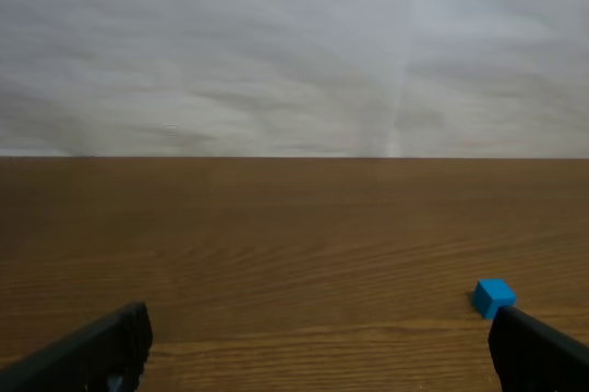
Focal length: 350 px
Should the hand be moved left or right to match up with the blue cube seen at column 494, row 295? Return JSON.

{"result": "right"}

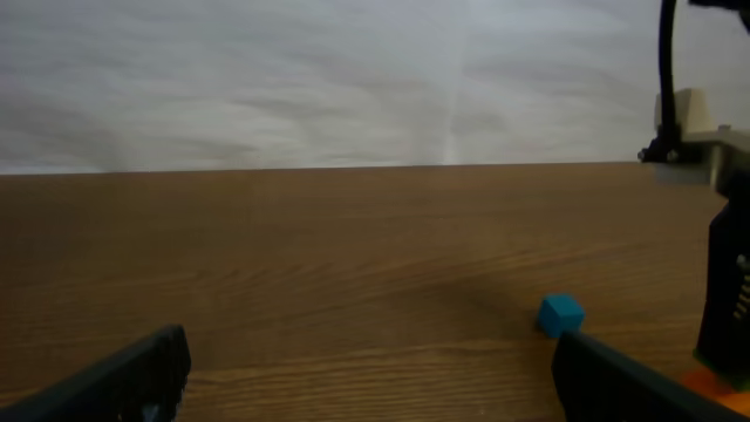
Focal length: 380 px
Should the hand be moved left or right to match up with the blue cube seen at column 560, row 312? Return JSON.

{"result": "right"}

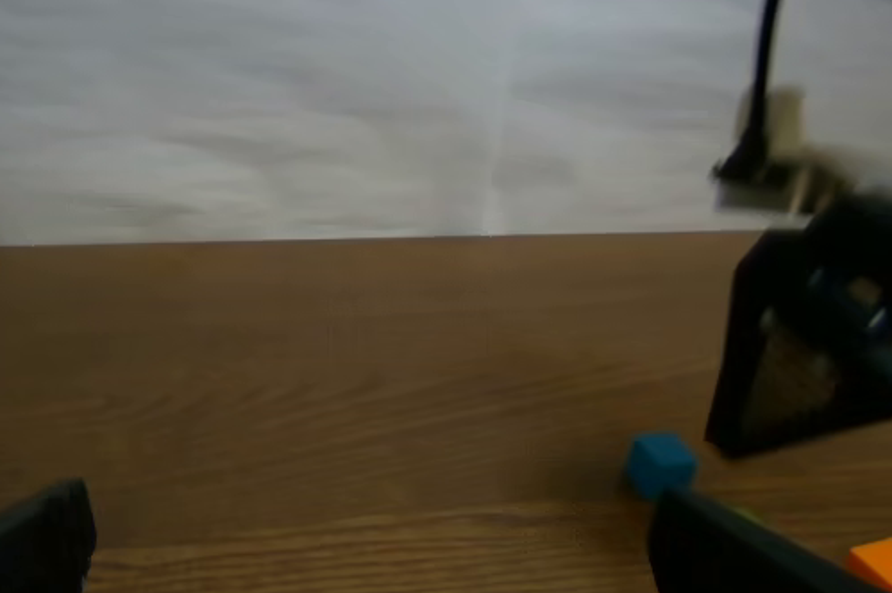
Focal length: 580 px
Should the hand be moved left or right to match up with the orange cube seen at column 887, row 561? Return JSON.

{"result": "right"}

